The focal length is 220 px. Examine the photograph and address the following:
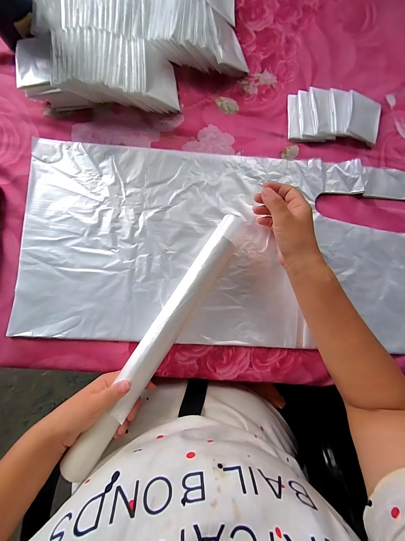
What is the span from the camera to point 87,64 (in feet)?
1.059

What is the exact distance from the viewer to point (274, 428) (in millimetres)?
329

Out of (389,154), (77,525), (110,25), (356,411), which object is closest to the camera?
(77,525)

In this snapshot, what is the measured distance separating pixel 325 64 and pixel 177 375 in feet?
1.939

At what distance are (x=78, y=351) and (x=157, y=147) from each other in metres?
0.345

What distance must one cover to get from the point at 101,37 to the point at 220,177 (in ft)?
0.887

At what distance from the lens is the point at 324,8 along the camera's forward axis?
1.309ft

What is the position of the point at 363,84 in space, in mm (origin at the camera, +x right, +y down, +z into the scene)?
(287, -330, 384)

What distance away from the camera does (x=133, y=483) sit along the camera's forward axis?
0.623 ft

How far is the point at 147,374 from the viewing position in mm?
288

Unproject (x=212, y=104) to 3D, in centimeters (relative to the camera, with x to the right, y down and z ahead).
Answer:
(1.7, -28.4, 36.9)

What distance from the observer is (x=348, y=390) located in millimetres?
269

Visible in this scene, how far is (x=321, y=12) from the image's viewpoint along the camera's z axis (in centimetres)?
39.8

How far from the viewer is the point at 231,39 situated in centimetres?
36.4

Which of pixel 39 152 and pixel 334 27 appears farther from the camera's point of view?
pixel 334 27

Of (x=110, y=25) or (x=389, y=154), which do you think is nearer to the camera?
(x=110, y=25)

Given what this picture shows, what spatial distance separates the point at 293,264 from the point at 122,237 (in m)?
0.252

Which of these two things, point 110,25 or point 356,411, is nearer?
point 356,411

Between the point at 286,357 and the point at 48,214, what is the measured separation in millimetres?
428

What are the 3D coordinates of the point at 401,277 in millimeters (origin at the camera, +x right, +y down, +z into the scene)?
(315, 11, 342)

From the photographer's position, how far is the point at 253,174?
0.357 m

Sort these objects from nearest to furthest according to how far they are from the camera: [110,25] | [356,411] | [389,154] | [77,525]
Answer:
[77,525]
[356,411]
[110,25]
[389,154]

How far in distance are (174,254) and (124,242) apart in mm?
80
